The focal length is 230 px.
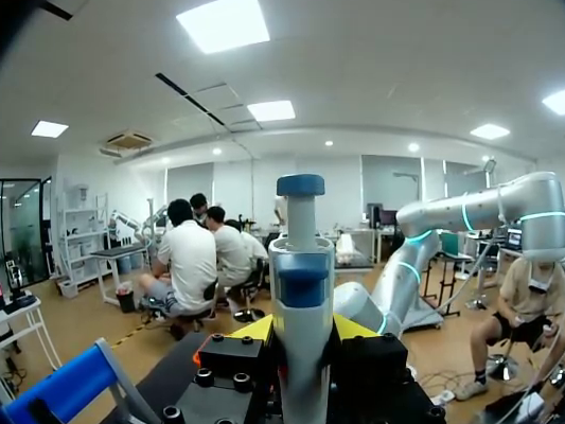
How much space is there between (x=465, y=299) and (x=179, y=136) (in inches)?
209.79

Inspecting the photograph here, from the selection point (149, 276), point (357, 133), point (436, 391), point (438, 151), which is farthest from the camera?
point (438, 151)

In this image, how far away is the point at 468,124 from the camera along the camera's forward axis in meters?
2.559

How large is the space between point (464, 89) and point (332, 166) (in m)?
3.688

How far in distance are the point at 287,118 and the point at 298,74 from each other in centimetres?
114.4

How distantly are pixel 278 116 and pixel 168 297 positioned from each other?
2.769 meters

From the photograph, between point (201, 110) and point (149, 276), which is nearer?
point (149, 276)

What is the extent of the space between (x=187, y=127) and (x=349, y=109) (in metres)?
2.550

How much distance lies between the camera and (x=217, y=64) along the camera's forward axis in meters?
1.765

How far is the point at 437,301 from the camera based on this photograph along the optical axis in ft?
7.461

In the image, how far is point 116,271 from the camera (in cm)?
236.3

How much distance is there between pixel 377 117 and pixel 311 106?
1.093 m

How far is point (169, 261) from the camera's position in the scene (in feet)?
5.020

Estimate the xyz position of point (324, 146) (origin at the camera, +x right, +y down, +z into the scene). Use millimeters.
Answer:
(883, -1406, 4622)

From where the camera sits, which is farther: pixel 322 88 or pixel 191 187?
pixel 191 187

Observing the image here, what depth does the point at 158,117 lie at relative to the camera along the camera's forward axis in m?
2.682

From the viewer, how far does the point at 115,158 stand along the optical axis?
4.053m

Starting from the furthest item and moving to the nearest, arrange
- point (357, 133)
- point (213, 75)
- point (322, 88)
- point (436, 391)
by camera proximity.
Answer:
1. point (357, 133)
2. point (322, 88)
3. point (213, 75)
4. point (436, 391)

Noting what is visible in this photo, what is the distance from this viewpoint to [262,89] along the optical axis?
7.859 ft

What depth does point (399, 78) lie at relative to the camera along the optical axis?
6.253 feet

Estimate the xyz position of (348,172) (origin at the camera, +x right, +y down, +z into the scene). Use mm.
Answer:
(1558, -973, 5192)

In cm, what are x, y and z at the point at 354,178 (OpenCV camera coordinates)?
(171.2, -82.3, 517.9)

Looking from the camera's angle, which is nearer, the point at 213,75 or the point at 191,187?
the point at 213,75
